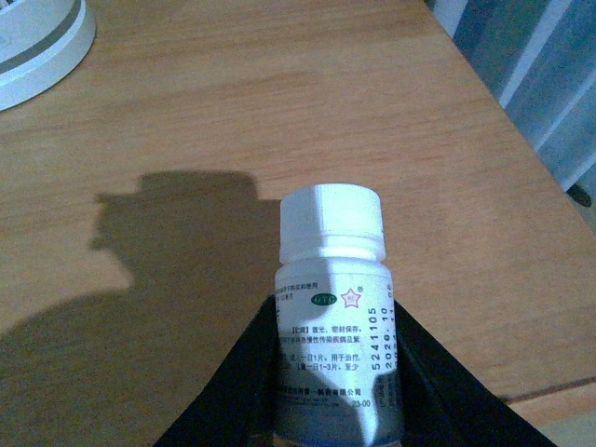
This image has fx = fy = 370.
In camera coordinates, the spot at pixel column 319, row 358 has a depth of 3.0in.
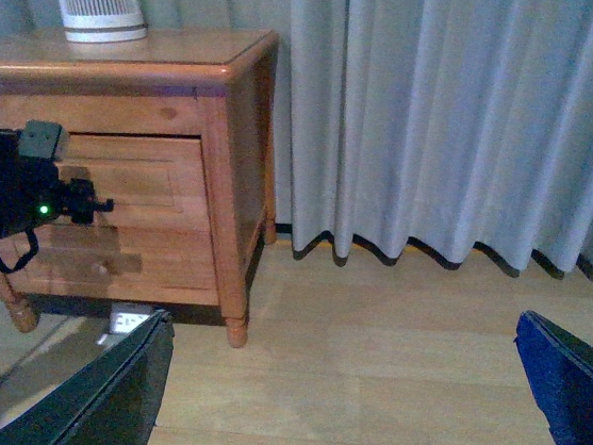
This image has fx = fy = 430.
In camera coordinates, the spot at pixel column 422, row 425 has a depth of 25.6in.
